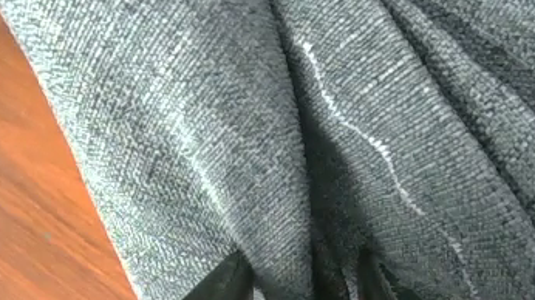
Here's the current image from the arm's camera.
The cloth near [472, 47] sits 7cm from the gripper's fingertips.
